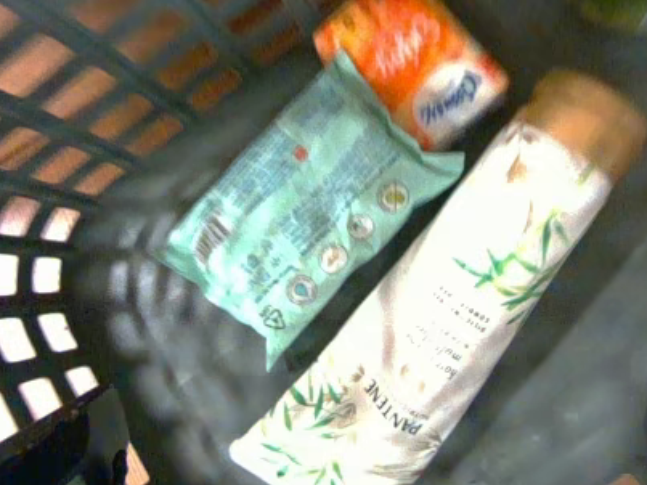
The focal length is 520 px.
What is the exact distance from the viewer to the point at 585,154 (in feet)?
0.572

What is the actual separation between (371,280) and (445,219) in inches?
2.10

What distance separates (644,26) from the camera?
0.672 ft

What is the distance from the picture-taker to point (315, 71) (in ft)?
0.817

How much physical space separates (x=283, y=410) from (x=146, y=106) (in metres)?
0.134

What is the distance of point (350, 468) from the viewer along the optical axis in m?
0.206

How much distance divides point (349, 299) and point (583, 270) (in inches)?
4.08

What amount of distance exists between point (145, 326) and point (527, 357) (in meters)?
0.180

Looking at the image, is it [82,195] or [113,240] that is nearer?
[82,195]

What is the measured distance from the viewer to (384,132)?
0.684 ft

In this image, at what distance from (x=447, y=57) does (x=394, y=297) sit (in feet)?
0.339

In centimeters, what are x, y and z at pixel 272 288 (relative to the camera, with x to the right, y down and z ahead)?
(-2.1, 1.9, 22.0)

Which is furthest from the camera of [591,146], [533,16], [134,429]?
[134,429]

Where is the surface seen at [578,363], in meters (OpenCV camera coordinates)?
(0.109, 0.052, 0.214)

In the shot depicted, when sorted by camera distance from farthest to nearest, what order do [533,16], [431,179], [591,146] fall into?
1. [533,16]
2. [431,179]
3. [591,146]

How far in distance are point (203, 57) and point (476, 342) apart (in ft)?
0.498

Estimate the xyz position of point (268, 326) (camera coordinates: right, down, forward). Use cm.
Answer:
(-2.2, 3.5, 22.2)

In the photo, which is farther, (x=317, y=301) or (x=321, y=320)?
(x=321, y=320)

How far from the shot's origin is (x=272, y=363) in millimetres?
231

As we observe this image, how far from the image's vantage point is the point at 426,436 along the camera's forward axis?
199mm

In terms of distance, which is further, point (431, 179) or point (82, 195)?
point (82, 195)

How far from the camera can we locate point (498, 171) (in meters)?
0.187

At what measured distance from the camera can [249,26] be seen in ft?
0.678
